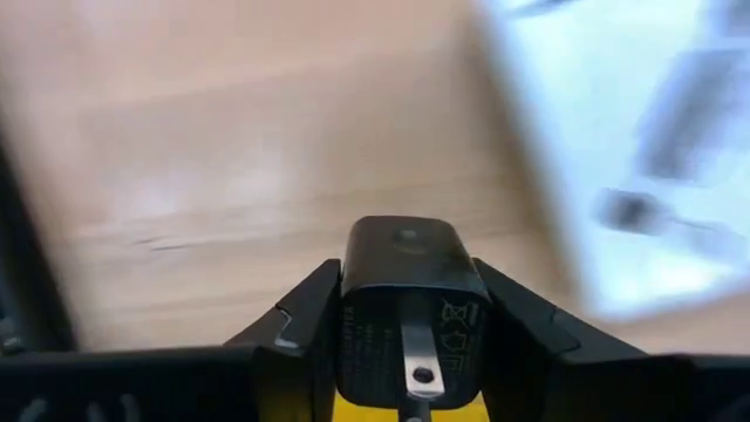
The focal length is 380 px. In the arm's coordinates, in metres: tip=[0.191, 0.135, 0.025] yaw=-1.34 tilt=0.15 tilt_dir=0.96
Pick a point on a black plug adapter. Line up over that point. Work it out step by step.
Black plug adapter: at (415, 297)
Spot straight below the gripper: (412, 280)
Offset right in the image ≈ 0.002 m
Offset up in the image ≈ 0.011 m (measured parallel to the ground, though from here the point appears below the landing spot)
Image right, in the arm's axes = (cos(yaw), sin(yaw)) = (cos(-1.34), sin(-1.34)) = (0.229, -0.973)
Image up, in the arm's axes = (-sin(yaw), cos(yaw)) = (0.973, 0.229)
Move = offset right × image right + offset up × image up = 0.002 × (0.229, -0.973) + 0.011 × (0.973, 0.229) = (0.011, 0.001) m
New position = tip + move = (0.191, 0.135) + (0.011, 0.001) = (0.202, 0.136) m
Length of the move = √(0.011² + 0.001²) = 0.011 m
Lined up already (within 0.02 m)? 0.011 < 0.02, so yes
